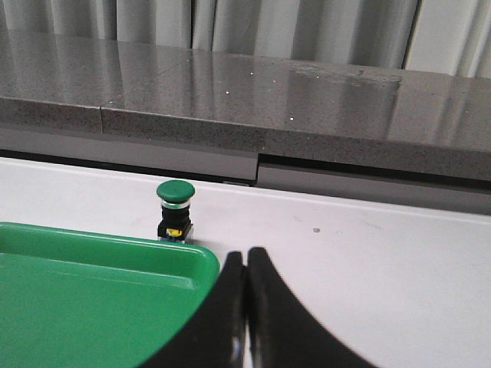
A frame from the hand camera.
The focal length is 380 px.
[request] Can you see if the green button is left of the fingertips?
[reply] Yes.
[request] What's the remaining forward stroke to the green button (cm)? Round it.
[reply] It's 25 centimetres.
